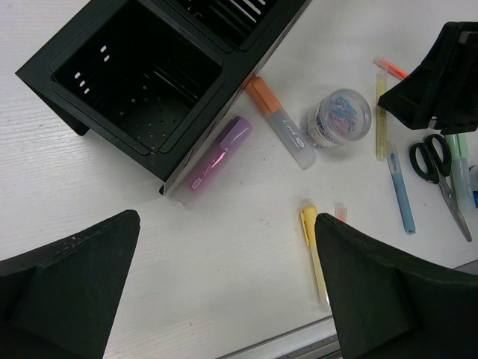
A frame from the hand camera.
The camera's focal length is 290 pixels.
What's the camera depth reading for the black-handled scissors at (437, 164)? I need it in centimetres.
39.4 cm
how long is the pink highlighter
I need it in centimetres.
11.3 cm
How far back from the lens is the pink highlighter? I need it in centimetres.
31.5 cm
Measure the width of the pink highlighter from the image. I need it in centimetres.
2.3 cm
